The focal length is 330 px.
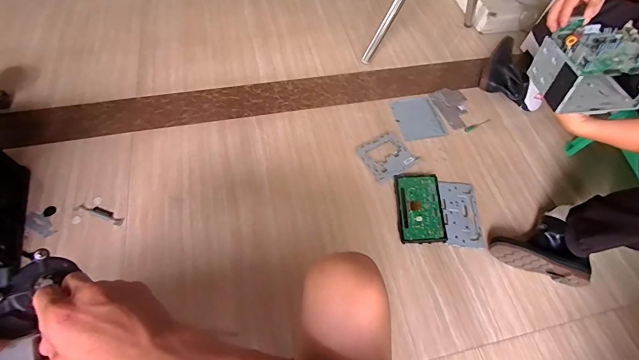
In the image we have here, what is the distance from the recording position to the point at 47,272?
1.103ft

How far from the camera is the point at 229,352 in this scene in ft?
0.97

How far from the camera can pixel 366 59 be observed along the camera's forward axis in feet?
3.97

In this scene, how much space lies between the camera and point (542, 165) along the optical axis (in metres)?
1.03

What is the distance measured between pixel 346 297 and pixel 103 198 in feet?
2.62

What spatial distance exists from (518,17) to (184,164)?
53.80 inches

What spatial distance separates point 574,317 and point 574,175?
43.4cm

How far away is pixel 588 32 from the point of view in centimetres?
70.5

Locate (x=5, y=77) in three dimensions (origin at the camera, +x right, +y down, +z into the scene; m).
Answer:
(-0.991, -0.323, 1.040)

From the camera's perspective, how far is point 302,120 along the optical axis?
41.97 inches

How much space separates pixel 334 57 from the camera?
123.2cm

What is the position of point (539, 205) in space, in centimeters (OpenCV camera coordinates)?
(63.2, 7.2, 94.7)

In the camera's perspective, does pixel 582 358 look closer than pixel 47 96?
Yes

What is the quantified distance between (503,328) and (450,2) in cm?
135.3

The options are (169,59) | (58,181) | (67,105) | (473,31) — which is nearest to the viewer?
(58,181)

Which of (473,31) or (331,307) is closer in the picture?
(331,307)

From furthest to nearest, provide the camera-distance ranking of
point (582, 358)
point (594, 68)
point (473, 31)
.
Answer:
1. point (473, 31)
2. point (582, 358)
3. point (594, 68)

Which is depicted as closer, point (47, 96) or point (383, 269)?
point (383, 269)

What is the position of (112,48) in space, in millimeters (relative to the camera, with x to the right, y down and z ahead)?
(-736, -465, 1169)

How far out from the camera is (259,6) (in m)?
1.35

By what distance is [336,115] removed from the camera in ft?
3.54

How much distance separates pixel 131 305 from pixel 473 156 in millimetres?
1009

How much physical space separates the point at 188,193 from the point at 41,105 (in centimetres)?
56.0
